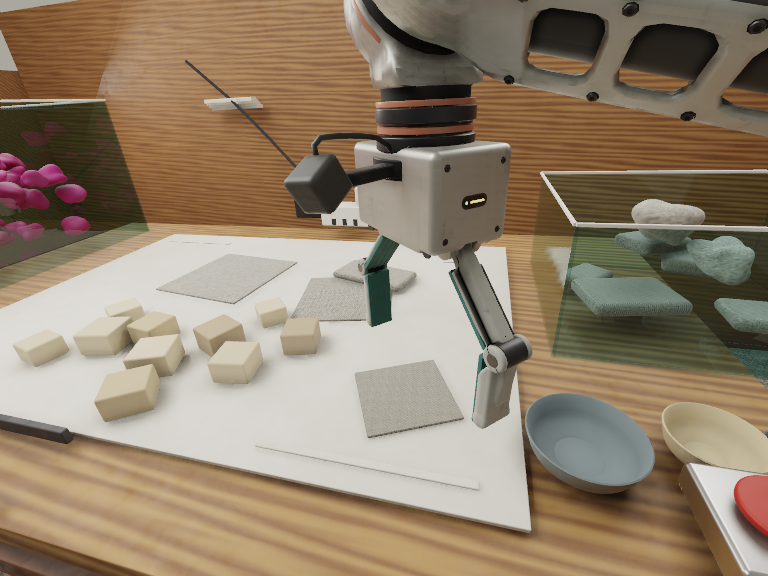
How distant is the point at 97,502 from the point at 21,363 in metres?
0.564

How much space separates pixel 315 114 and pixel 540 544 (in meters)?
2.121

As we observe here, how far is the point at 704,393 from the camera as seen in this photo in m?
0.727

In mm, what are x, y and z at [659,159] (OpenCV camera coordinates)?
(1302, -607, 1755)

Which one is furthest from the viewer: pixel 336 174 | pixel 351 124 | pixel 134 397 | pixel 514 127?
pixel 351 124

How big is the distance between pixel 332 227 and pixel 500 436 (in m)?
1.892

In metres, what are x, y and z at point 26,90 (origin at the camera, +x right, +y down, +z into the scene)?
(-2.369, -1.309, 2.461)

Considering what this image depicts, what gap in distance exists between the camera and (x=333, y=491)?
58.1 cm

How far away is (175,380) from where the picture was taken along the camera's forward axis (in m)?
0.821

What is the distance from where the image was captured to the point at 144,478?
61.9 centimetres

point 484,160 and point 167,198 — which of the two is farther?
point 167,198

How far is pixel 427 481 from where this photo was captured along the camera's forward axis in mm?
573

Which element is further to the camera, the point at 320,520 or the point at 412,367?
the point at 412,367

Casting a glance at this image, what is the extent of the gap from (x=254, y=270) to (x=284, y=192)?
1119 mm

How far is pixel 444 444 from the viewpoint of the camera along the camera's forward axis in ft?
2.077

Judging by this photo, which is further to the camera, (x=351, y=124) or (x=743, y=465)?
(x=351, y=124)

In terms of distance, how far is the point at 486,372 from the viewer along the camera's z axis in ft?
0.761

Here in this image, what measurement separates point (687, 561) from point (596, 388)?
0.320m

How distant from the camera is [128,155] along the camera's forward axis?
8.158ft

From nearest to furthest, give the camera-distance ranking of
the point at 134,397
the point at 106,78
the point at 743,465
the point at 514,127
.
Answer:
the point at 743,465, the point at 134,397, the point at 514,127, the point at 106,78

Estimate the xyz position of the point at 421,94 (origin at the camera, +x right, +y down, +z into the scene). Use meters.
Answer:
(0.021, -0.108, 0.207)

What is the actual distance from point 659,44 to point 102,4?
2.968m

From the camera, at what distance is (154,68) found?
2.175 metres
